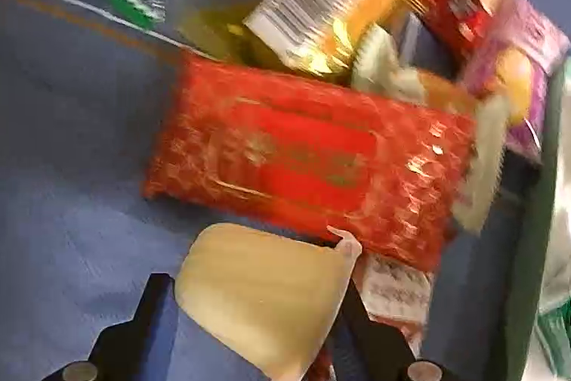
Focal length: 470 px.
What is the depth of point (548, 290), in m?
0.201
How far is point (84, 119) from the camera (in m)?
0.192
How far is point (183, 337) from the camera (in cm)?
18.0
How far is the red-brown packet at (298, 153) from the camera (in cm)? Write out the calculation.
Real size ≈ 12.5 cm
Endpoints: (167, 119), (455, 195)
Apparent size = √((455 − 167)² + (195 − 119)²) = 298 px
Distance = focal length × real size ÷ apparent size = 470 × 12.5 ÷ 298 = 19.7 cm
